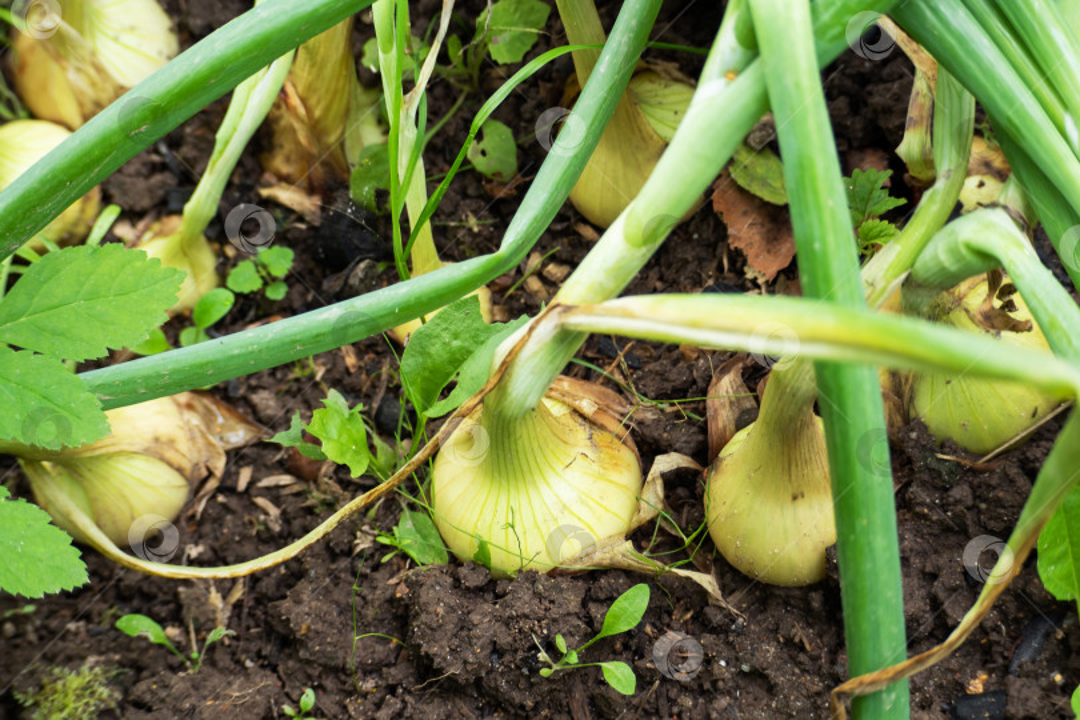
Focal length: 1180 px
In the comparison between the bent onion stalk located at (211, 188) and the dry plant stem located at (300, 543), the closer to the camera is the dry plant stem.
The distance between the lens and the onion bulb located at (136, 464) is 42.2 cm.
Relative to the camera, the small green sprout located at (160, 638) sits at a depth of 40.6 cm.
